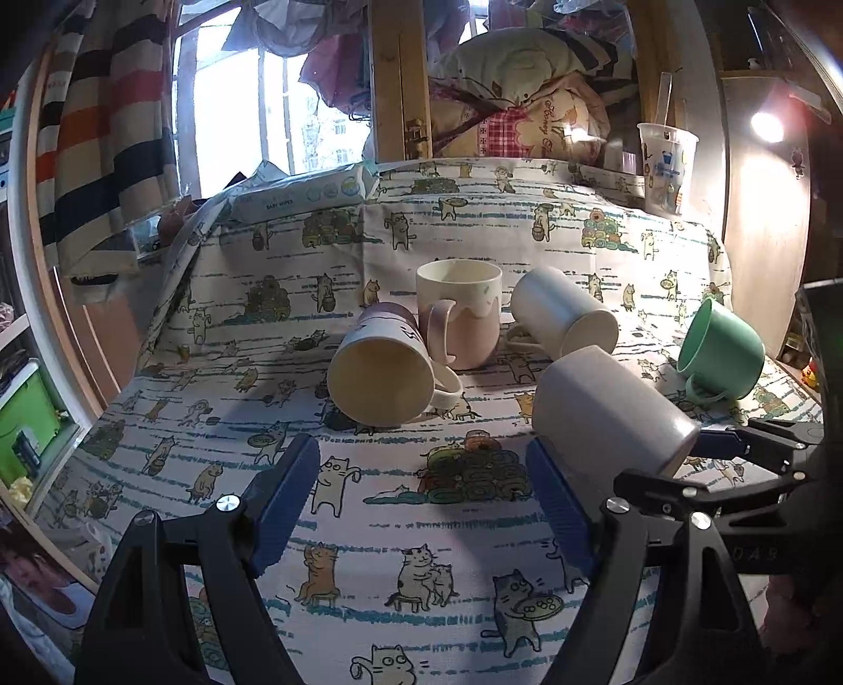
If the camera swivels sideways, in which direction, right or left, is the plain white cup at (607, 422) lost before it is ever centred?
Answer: Left.
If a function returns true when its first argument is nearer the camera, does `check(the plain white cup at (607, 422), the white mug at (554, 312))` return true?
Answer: Yes.
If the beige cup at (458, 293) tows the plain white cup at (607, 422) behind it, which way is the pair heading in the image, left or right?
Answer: Left.
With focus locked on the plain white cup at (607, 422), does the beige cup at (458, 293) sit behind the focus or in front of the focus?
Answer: Behind the focus.
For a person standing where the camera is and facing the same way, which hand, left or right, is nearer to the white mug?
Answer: Right.
